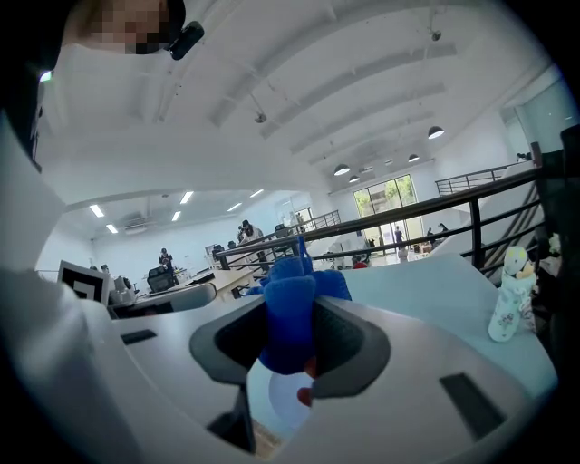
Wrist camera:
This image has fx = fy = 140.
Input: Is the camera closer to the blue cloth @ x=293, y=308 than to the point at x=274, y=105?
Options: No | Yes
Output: Yes
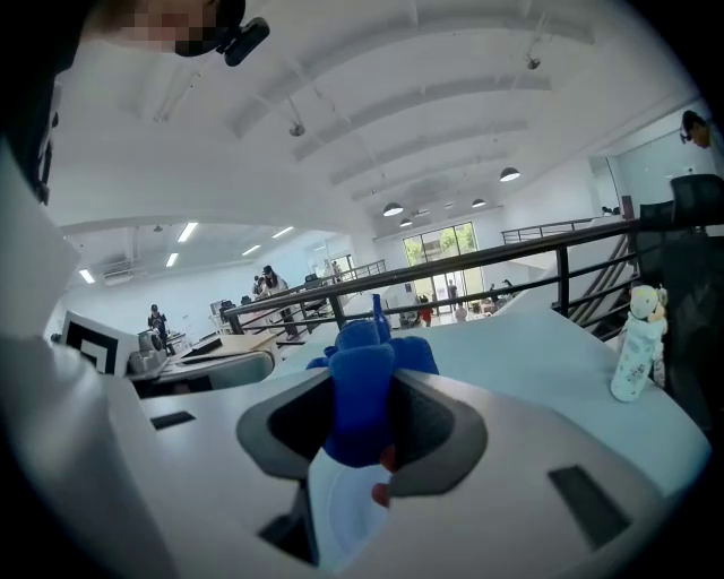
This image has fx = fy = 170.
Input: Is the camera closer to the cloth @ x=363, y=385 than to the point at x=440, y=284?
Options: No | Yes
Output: Yes
